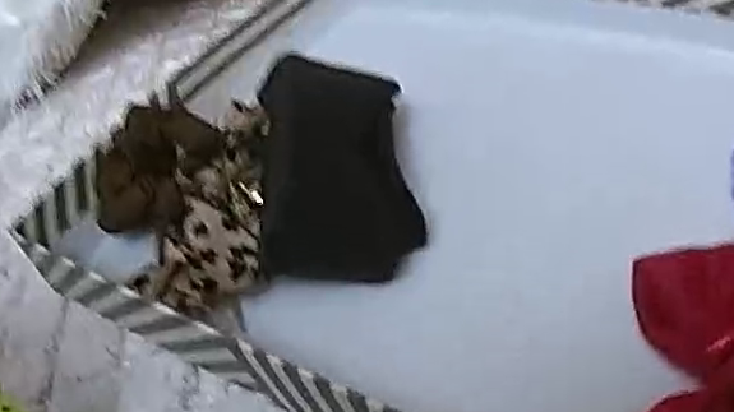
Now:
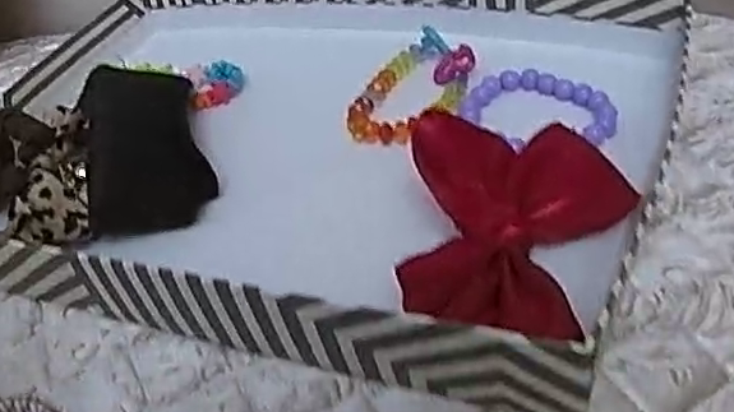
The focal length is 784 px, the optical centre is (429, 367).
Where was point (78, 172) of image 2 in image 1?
[251, 195]
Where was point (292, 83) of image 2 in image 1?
[522, 95]
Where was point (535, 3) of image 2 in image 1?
out of view
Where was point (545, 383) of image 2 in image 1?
out of view
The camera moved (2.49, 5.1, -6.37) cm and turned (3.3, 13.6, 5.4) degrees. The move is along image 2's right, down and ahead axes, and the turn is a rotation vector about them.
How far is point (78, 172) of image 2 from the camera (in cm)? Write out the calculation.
In image 1: (251, 195)
Lens distortion: too large to triangulate
Depth ~ 32.6 cm
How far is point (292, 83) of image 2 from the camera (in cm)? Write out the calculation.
In image 1: (522, 95)
Lens distortion: too large to triangulate
Depth ~ 37.2 cm
